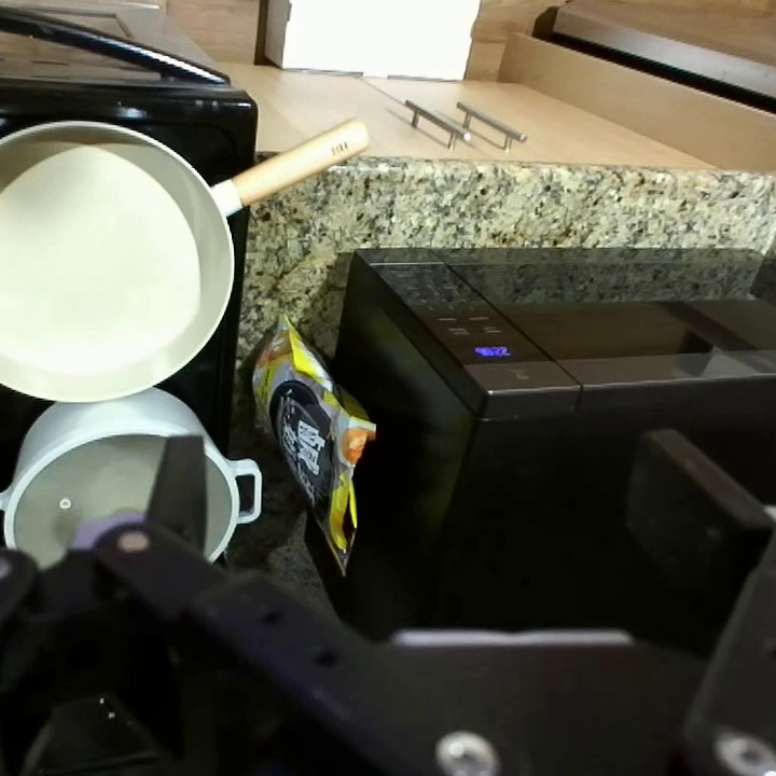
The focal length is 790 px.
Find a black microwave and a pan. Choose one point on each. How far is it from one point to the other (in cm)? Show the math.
Black microwave: pixel (550, 452), depth ~ 74.1 cm
Pan: pixel (79, 258), depth ~ 83.4 cm
Difference across the image ~ 50.5 cm
Depth difference = 83.4 - 74.1 = 9.3 cm
Total distance = sqrt(difference across the image**2 + depth difference**2) = sqrt(50.5**2 + 9.3**2) = 51.3 cm
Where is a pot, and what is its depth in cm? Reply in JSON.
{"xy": [99, 475], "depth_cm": 85.4}
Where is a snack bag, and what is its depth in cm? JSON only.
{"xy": [310, 441], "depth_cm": 86.3}
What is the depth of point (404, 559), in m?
0.841
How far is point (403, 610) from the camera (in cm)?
84.5
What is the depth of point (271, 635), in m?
0.088
